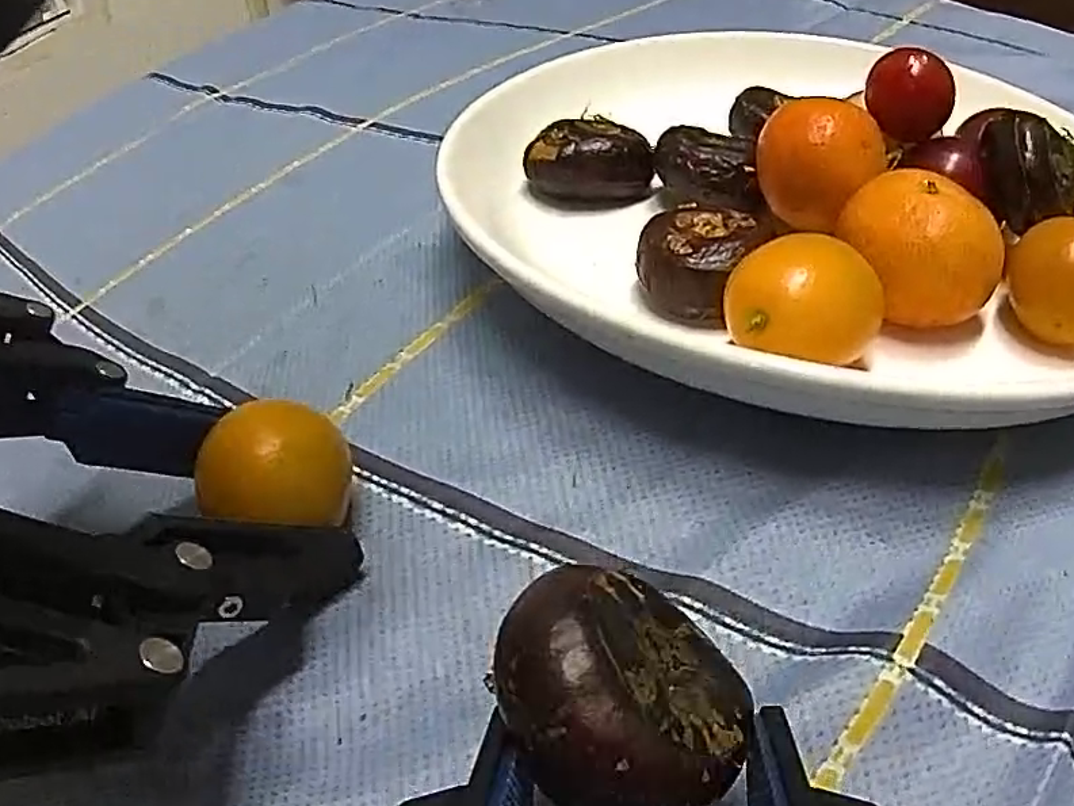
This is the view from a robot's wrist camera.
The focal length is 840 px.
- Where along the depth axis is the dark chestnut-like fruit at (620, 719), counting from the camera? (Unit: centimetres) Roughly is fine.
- Approximately 10 cm.
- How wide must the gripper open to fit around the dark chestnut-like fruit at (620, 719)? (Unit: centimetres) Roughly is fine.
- Approximately 4 cm.
